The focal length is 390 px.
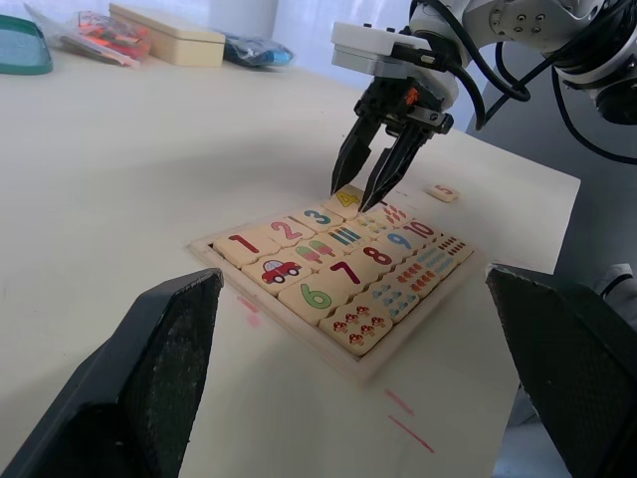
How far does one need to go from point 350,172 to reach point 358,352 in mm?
186

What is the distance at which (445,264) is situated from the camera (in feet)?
0.958

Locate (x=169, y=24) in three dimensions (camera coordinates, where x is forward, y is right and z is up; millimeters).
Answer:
(629, -238, 344)

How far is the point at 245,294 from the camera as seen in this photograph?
208 mm

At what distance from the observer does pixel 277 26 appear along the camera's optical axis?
3.713 ft

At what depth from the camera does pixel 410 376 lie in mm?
191

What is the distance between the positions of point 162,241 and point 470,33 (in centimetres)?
27.1

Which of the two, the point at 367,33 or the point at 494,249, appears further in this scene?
the point at 494,249

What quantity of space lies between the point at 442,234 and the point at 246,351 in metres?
0.215

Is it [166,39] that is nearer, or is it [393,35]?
[393,35]

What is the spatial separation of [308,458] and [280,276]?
103 millimetres

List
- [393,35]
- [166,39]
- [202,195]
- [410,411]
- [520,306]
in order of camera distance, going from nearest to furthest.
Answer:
[520,306] < [410,411] < [393,35] < [202,195] < [166,39]

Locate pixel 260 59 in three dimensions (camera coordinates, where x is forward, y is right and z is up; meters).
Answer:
(0.726, -0.107, 0.330)

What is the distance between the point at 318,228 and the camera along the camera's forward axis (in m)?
0.283

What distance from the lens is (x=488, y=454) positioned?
16.5 centimetres

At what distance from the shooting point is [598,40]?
28.5 cm

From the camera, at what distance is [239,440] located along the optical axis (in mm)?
140

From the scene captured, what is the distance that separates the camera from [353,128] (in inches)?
12.97

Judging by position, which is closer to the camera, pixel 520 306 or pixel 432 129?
pixel 520 306

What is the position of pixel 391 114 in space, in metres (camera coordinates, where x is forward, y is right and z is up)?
(0.300, 0.056, 0.095)

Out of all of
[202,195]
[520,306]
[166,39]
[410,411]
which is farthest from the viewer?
[166,39]

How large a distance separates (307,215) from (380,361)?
0.135 meters

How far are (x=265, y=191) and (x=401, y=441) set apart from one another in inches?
8.40
